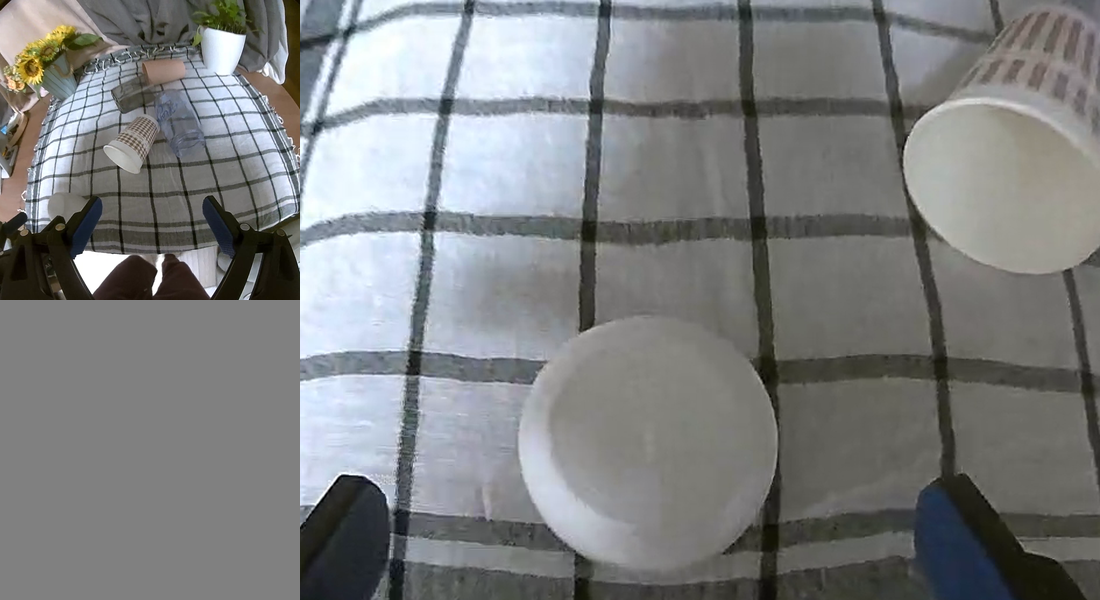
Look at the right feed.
the white cup at (647, 442) real width ... 0.062 metres
range to the checked cloth at (542, 78) ... 0.278 metres
